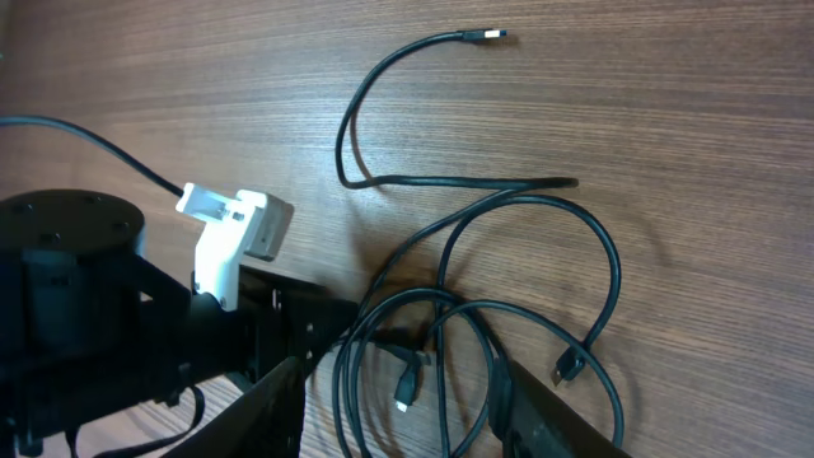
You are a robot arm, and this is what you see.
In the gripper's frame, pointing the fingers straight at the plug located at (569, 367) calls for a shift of 11 cm to the right and 13 cm down.
